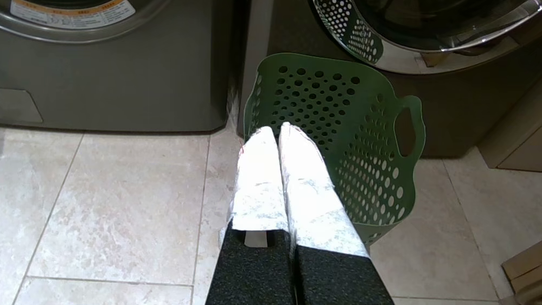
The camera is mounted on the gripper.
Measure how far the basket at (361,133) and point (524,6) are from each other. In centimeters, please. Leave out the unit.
37
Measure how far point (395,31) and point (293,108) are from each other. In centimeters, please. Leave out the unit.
27
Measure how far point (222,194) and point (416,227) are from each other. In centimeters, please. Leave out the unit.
48
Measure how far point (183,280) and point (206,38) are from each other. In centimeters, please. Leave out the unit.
50
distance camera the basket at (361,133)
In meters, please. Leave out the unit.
0.81
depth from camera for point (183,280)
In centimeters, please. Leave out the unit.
71
